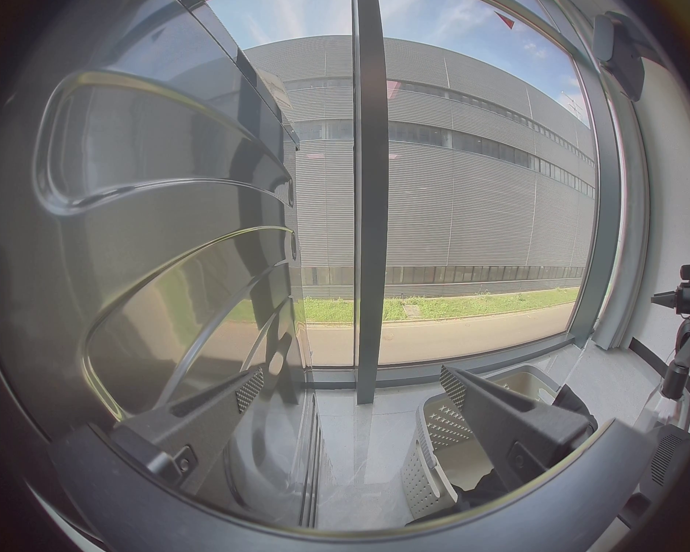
Find the depth of the point at <480, 318>. Use centimeters. Roughly is fine. Digits only.
74
Give the depth of the point at <338, 341> relative to the camera. Use centimeters. Roughly is fine. Digits only.
74
Compare the depth of the point at <513, 335> and the point at <331, 227>. Which is farther?
point at <513, 335>
How far do you reckon the point at <401, 339> is from the point at <433, 362> (centimeters)? Roughly is fine. Digits only.
19
Depth to the point at <369, 391>, please. Use centimeters. Roughly is fine. Digits only.
62
Camera-to-point at <433, 362> range (centimeters)? Roughly is fine. Digits only.
74
depth of the point at <401, 339>
Use centimeters. Roughly is fine. Digits only.
76
